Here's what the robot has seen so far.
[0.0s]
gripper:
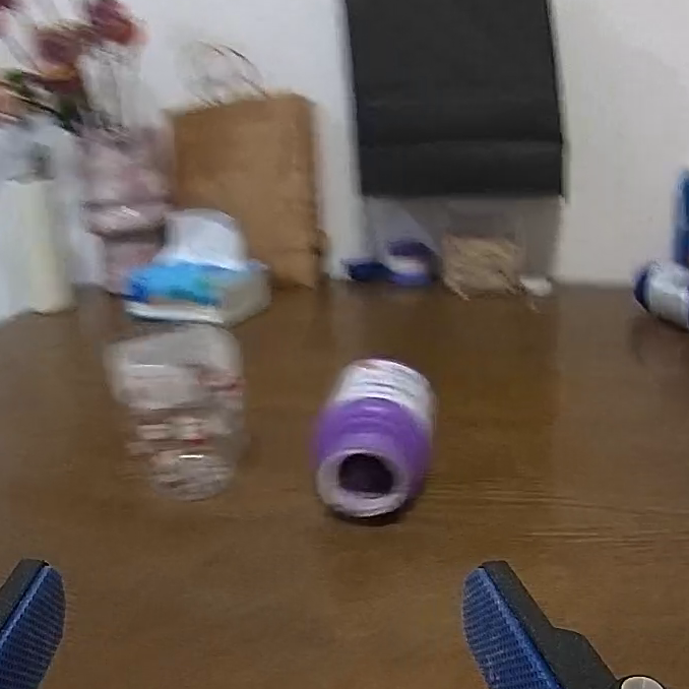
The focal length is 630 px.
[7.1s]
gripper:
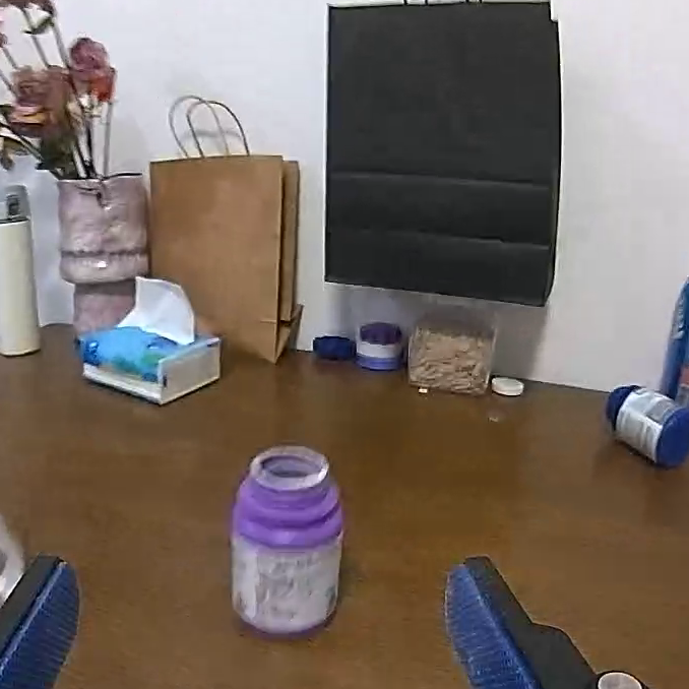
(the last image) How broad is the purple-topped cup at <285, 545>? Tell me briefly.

Edge to edge, the purple-topped cup at <285, 545> spans 0.062 m.

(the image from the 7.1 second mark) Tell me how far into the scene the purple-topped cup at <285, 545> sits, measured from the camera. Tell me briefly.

In camera coordinates, the purple-topped cup at <285, 545> has a depth of 0.325 m.

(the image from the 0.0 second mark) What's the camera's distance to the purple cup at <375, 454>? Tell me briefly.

Relative to the camera, the purple cup at <375, 454> sits at a depth of 0.314 m.

